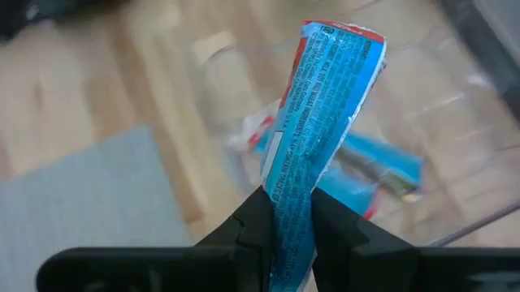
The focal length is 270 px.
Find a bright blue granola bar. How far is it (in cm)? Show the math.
Pixel: (326, 105)
Edge pixels: (278, 237), (350, 25)
Span in the image = √((350 − 278)² + (237 − 25)²) = 224 px
Real span ≈ 7.1 cm
Depth = focal length × real span / span in the image = 270 × 7.1 / 224 = 8.6 cm
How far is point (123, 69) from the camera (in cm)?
28.2
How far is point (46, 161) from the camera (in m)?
0.264
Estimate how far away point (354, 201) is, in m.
0.216
